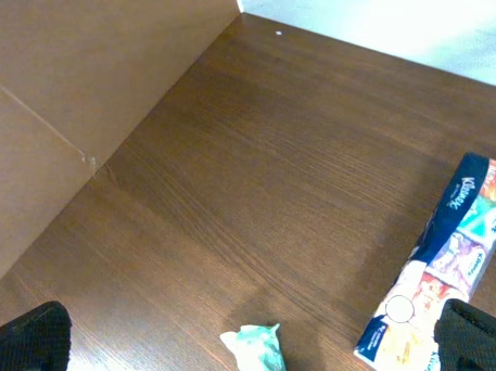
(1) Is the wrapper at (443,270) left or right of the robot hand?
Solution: Right
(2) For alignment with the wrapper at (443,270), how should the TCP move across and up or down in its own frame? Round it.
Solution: Right: 18 cm, down: 15 cm
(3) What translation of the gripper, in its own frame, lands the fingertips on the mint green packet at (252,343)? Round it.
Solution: Left: 1 cm, down: 24 cm, forward: 20 cm
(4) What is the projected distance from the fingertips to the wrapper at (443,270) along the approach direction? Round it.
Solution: About 22 cm
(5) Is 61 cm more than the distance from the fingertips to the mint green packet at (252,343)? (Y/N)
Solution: Y
